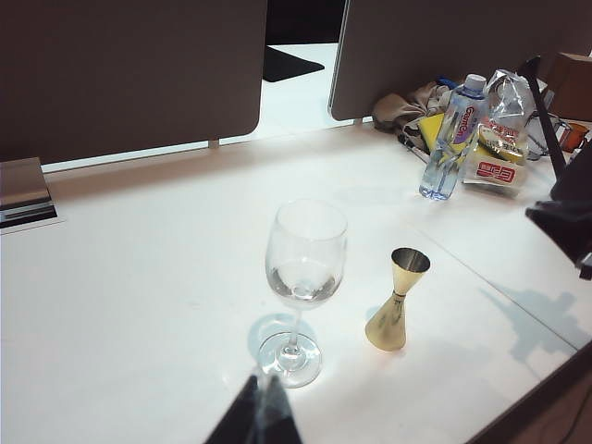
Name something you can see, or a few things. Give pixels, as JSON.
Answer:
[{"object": "glass", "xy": [305, 255]}, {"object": "plastic water bottle", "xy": [451, 140]}]

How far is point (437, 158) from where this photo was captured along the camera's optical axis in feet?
2.613

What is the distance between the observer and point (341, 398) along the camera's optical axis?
46.2cm

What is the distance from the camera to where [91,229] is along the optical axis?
0.637 metres

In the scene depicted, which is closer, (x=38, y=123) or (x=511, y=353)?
(x=511, y=353)

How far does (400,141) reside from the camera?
1.037m

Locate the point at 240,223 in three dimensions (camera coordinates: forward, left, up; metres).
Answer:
(0.695, 0.106, -0.001)

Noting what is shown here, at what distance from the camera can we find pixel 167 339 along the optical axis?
0.495 m

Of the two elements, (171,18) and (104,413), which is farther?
(171,18)

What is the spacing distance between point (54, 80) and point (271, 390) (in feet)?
1.866

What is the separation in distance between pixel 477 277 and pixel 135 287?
50.3 centimetres

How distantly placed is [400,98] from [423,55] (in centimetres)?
11.7

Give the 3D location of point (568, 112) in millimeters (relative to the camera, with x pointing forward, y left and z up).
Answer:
(1389, -872, 365)

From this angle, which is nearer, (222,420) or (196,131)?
(222,420)

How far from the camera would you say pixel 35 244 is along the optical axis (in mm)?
598

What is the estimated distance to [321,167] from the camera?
0.890 m

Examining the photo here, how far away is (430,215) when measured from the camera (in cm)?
79.0

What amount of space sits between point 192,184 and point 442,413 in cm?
55.0
